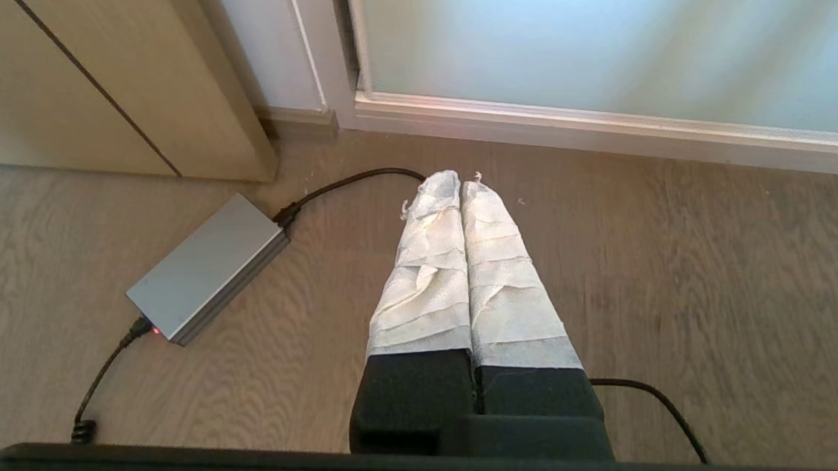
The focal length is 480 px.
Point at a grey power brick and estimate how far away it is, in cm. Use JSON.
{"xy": [208, 267], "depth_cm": 70.4}
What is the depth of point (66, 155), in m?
0.76
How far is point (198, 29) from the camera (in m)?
0.51
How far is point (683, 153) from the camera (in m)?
0.83
